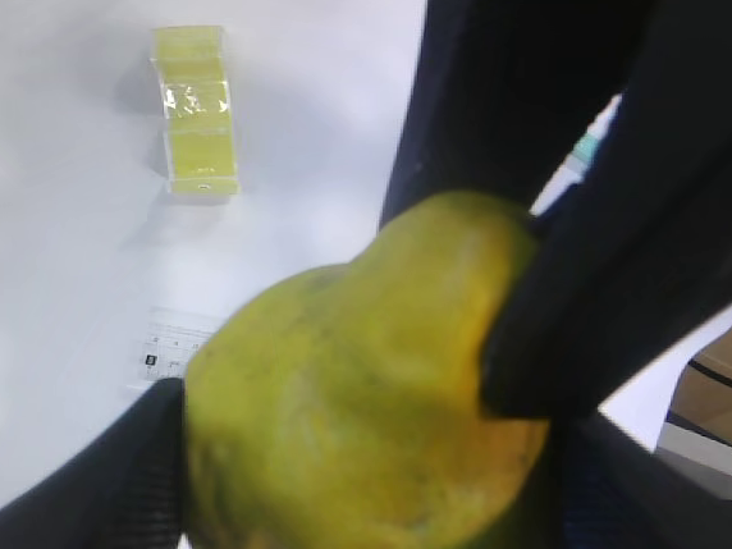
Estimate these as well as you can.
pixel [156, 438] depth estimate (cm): 9.8
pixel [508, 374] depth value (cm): 8.6
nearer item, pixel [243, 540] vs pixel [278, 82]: pixel [243, 540]
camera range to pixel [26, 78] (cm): 34.9
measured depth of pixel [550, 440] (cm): 11.0
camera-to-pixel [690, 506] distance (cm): 8.0
